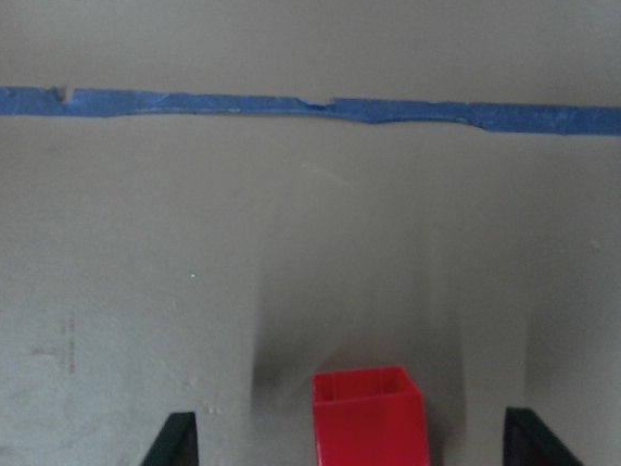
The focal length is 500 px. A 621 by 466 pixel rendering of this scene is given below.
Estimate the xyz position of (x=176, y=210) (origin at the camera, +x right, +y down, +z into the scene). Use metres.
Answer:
(-0.046, -0.008, 0.173)

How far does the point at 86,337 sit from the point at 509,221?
0.492 ft

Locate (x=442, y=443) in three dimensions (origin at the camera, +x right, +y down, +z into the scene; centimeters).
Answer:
(4.5, 7.2, 17.0)

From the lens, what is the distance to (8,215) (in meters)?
0.173

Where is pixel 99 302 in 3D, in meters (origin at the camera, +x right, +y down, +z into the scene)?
(-0.072, 0.024, 0.172)

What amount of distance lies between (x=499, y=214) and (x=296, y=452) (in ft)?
0.350

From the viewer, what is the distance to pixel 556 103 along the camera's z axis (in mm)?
174

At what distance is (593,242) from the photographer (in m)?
0.173

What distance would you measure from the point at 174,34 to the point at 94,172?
0.180 feet

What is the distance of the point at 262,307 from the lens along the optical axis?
0.172 m

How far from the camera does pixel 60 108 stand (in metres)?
0.174

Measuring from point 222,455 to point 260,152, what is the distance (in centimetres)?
10.4

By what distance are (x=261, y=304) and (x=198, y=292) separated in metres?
0.022

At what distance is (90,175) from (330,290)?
9.1 centimetres

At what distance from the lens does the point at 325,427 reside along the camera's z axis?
0.140m

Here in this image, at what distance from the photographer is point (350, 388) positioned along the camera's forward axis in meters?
0.155

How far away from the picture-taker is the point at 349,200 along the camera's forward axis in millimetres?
173

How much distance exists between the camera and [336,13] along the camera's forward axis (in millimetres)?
175
